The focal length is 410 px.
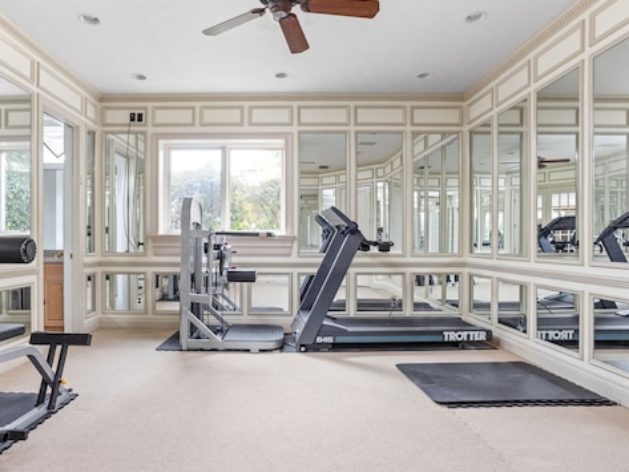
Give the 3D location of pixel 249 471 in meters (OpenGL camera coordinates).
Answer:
(-0.36, -1.29, -2.20)

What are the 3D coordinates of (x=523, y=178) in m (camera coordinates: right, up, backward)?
(2.29, 0.63, -4.80)

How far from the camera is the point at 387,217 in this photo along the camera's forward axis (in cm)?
629

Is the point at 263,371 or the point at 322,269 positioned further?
the point at 322,269

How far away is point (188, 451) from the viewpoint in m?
2.37

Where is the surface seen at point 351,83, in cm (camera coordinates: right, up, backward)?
(48, 204, -562)

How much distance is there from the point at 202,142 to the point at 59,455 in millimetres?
4636

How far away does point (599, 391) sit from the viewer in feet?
11.9

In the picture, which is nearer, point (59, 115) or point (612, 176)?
point (612, 176)

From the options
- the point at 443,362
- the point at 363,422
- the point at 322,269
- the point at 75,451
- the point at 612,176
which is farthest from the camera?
the point at 322,269

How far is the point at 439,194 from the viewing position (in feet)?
20.1

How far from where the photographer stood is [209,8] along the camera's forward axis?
12.3 feet

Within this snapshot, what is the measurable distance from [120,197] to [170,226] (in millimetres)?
840

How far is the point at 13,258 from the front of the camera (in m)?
2.01

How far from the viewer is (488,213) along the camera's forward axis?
5.50 meters

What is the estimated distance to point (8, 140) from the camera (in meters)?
3.84

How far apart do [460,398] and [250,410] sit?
1.68m

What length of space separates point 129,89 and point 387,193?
3.99 m

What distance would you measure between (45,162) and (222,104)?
2.93 metres

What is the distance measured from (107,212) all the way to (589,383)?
237 inches

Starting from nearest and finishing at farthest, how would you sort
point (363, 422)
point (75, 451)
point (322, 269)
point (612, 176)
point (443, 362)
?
1. point (75, 451)
2. point (363, 422)
3. point (612, 176)
4. point (443, 362)
5. point (322, 269)

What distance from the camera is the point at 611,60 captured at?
365 centimetres

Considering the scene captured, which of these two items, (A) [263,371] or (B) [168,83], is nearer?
(A) [263,371]
